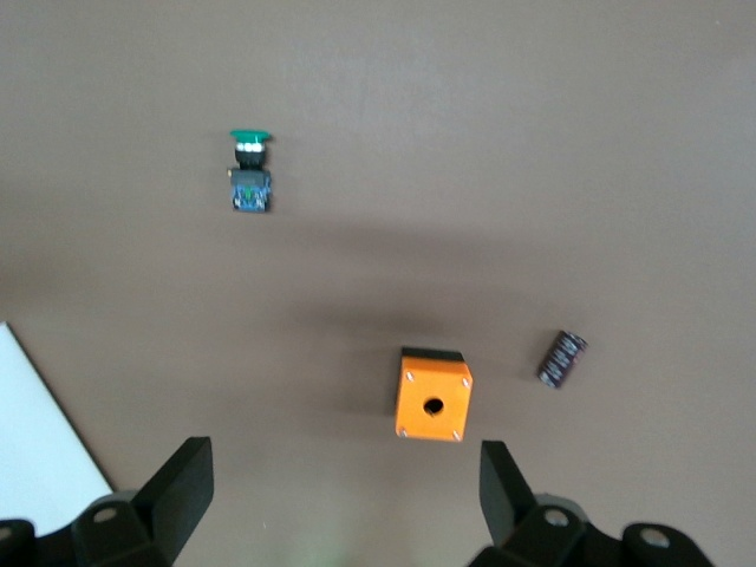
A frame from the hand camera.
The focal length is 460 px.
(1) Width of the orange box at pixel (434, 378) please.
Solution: 2.9 inches.
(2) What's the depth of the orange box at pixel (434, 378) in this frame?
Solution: 18.7 inches.
